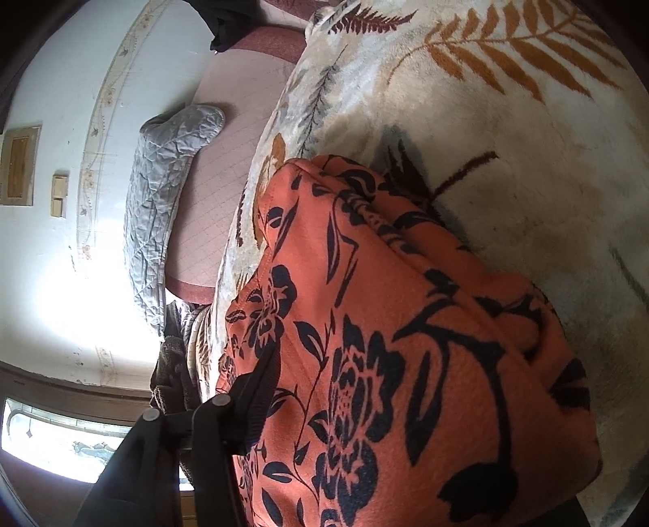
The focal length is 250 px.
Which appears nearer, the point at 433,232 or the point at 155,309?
the point at 433,232

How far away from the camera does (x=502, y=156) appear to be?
0.238ft

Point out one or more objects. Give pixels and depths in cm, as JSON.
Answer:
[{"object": "garment", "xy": [385, 345], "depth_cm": 7.2}]

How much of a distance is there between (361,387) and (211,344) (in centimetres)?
57.6

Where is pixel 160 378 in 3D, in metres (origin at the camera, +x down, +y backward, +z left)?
(0.317, -0.663, 0.574)

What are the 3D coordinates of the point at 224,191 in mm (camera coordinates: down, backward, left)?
(-221, -520, 245)

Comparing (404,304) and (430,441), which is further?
(404,304)

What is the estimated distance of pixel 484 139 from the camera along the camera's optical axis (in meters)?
0.078

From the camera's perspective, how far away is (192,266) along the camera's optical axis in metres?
0.600

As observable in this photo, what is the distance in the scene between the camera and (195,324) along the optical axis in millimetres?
684

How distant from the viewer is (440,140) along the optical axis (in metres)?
0.099

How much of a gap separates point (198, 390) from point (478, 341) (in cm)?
82.1

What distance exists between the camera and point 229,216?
56.0 centimetres

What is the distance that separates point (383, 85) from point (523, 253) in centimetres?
15.2

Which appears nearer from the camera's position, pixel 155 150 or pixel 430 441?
pixel 430 441

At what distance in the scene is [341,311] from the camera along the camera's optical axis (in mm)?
100

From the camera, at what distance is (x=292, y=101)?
30.8 centimetres

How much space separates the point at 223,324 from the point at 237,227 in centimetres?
19.0
